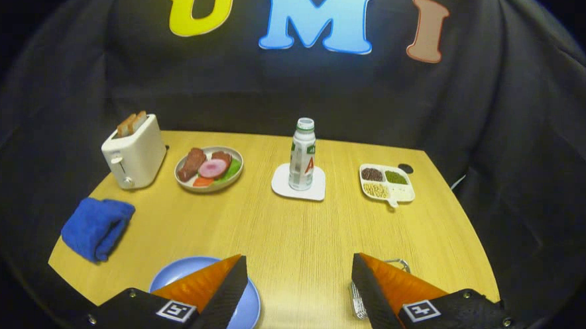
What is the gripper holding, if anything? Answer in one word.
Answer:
Nothing
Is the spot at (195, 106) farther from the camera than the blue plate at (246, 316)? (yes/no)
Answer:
yes
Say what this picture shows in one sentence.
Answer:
A robot's gripper reaches over a light wooden table set with kitchen and food items in front of a dark cloth backdrop.
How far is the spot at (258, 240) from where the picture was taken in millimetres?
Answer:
417
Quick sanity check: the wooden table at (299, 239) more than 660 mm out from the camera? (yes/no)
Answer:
no
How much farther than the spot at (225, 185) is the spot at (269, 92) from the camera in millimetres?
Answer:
137
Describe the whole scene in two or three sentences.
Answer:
A light wooden table holds a white toaster with bread in it, a bowl of food, a bottle on a white mat, a divided dish, a folded blue cloth and a blue plate. Two gripper fingers with orange parts and black-and-white square markers come in from the bottom edge. Behind the table is a dark cloth with large colorful letters on it.
